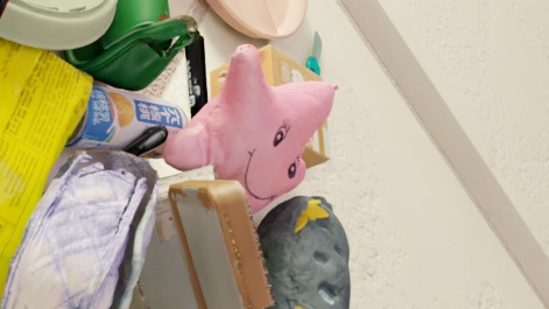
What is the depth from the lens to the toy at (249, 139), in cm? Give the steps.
Edge pixels: (327, 81), (251, 213)
Real span across the line of sight ~ 13.2 cm
Span in the image = sqrt((327 - 251)**2 + (213 - 81)**2) = 152 px
Focal length ~ 1070 px
Distance from the camera = focal length * real span / span in the image = 1070 * 13.2 / 152 = 92.9 cm
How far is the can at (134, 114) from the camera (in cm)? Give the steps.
Edge pixels: (86, 102), (183, 126)
Real span across the line of sight ~ 8.4 cm
Span in the image = sqrt((183 - 86)**2 + (126 - 102)**2) = 100 px
Distance from the camera = focal length * real span / span in the image = 1070 * 8.4 / 100 = 89.9 cm
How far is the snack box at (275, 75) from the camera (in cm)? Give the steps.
Edge pixels: (213, 69), (329, 159)
Real span across the line of sight ~ 14.5 cm
Span in the image = sqrt((329 - 213)**2 + (159 - 69)**2) = 147 px
Distance from the camera = focal length * real span / span in the image = 1070 * 14.5 / 147 = 105.5 cm
